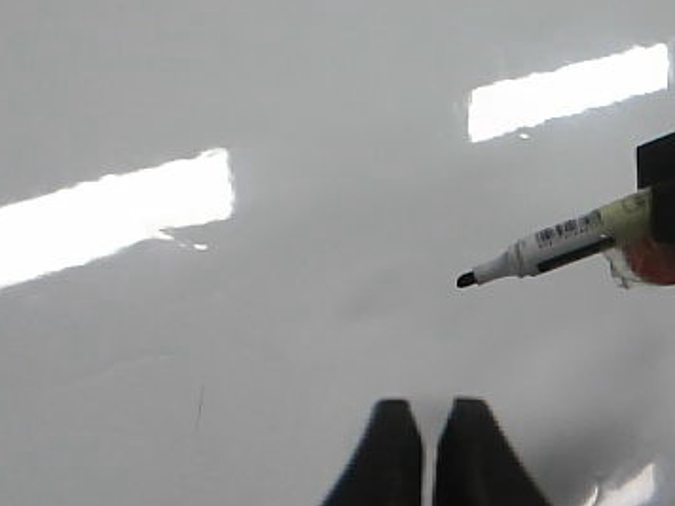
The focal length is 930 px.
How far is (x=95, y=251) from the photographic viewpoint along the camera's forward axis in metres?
0.33

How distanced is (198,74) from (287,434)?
5.93 inches

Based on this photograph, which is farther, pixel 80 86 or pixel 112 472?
pixel 80 86

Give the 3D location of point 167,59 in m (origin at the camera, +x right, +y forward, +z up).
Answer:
(-0.068, 0.383, 0.078)

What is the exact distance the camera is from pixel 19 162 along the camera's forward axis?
333mm

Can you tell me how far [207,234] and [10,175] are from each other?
70 mm

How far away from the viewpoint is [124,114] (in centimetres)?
36.1

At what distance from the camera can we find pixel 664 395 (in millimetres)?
440

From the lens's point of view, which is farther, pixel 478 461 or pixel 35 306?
pixel 35 306

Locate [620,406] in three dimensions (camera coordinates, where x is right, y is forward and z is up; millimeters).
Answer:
(130, 423, -71)

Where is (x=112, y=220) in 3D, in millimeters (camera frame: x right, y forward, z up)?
(-79, 341, 12)

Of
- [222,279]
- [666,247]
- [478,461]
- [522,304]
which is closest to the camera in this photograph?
[478,461]

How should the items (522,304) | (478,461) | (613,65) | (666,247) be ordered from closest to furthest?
(478,461)
(666,247)
(522,304)
(613,65)

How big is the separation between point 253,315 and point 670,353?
0.22 m

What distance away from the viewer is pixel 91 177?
1.128ft

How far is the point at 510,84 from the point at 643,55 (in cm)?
12.4

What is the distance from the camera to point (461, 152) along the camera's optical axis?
1.453 feet

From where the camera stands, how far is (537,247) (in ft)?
1.00

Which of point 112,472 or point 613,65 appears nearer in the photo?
point 112,472

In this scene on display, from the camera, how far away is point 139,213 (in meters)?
0.35

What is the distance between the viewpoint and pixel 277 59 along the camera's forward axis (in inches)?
16.21

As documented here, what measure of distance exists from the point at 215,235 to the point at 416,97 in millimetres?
138

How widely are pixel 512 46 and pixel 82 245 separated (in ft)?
0.89
